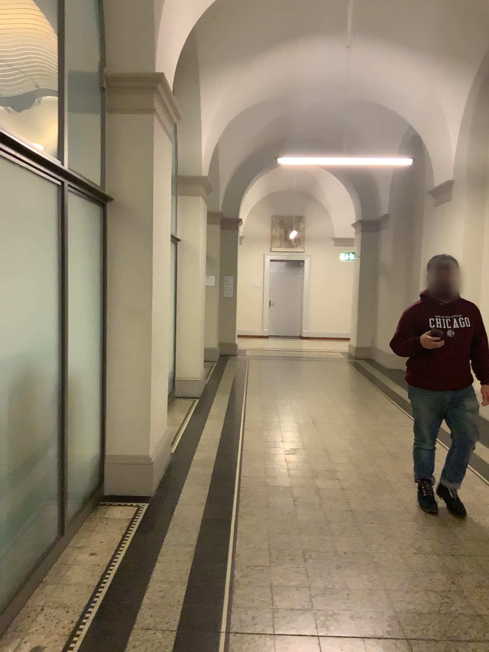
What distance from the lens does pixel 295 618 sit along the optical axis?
2549 mm

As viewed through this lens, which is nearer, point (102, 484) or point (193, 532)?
point (193, 532)

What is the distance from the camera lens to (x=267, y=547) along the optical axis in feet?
10.6

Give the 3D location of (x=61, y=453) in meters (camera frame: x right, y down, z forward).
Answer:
(-1.05, 0.77, 3.11)

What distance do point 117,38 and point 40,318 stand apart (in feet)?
7.07

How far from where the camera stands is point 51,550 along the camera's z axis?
10.1 ft

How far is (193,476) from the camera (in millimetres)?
4375

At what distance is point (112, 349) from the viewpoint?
157 inches

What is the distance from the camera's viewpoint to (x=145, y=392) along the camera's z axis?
403 centimetres

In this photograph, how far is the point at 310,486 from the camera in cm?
421

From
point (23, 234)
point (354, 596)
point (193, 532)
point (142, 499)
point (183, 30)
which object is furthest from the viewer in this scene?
point (183, 30)

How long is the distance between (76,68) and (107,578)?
2.94 meters

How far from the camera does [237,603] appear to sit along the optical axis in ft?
8.70

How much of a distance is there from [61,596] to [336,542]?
63.1 inches

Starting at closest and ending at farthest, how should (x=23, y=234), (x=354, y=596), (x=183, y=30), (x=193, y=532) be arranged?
1. (x=23, y=234)
2. (x=354, y=596)
3. (x=193, y=532)
4. (x=183, y=30)

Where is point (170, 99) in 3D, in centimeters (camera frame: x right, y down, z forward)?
(-59, -178, 440)

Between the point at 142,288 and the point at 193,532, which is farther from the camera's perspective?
the point at 142,288

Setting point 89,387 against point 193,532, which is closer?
point 193,532

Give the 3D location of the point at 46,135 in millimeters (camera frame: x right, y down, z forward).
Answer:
(-1033, -961, 2828)

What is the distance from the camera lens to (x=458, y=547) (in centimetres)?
327

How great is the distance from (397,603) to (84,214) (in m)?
2.94

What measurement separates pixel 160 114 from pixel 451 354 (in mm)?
2758

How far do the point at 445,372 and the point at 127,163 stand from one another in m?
2.70
